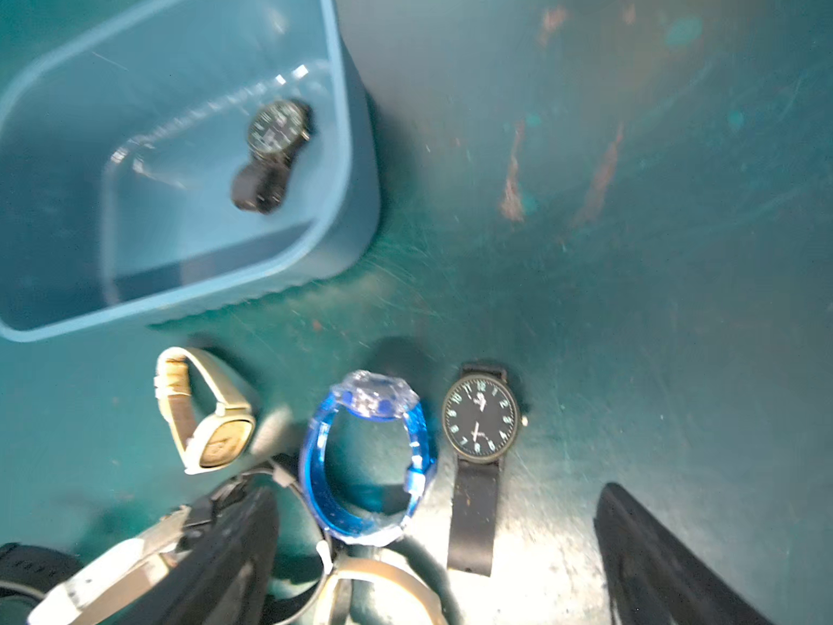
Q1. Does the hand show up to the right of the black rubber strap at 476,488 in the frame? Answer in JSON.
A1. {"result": false}

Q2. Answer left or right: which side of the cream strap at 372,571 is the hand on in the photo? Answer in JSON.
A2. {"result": "right"}

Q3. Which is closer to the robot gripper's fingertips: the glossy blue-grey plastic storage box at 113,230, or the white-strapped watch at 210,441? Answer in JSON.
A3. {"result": "white-strapped watch"}

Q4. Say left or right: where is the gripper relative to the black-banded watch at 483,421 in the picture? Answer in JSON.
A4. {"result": "left"}

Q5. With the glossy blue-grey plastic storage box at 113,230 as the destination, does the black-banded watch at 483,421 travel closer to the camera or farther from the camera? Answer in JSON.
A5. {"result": "farther"}

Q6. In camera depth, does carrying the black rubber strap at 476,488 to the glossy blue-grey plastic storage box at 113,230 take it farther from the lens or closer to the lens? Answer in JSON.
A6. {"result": "farther"}

